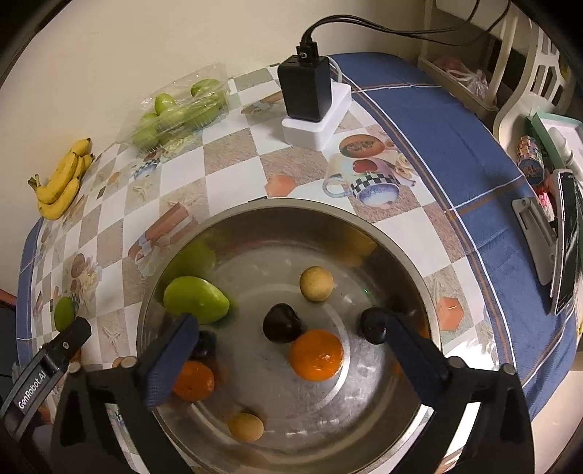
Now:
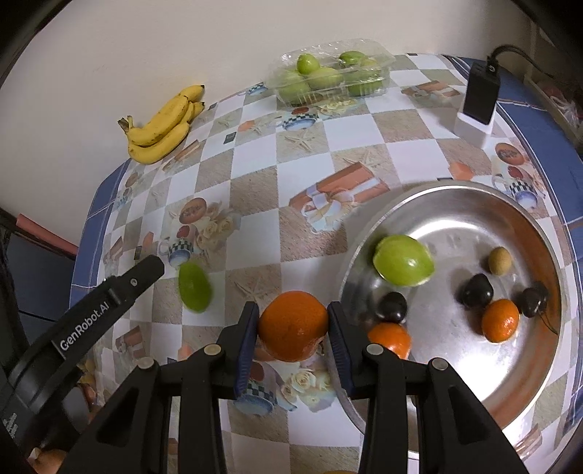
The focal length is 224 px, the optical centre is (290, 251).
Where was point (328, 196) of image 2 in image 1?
[152, 242]
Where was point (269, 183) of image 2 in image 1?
[117, 236]
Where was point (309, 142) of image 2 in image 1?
[147, 190]
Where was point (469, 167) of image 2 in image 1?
[293, 177]
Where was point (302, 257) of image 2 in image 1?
[136, 301]
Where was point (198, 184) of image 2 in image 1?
[80, 240]
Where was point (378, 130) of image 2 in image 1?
[203, 162]
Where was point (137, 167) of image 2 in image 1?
[48, 223]
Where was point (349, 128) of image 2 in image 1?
[179, 167]
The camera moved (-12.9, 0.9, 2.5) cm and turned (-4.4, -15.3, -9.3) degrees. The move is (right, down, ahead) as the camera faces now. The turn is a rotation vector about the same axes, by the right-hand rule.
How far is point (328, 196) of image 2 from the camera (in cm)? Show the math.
In image 1: (152, 242)
Lens distortion: too large to triangulate
Depth: about 22.6 cm
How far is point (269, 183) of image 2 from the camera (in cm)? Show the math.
In image 1: (117, 236)
Lens distortion: too large to triangulate
Depth: about 25.8 cm
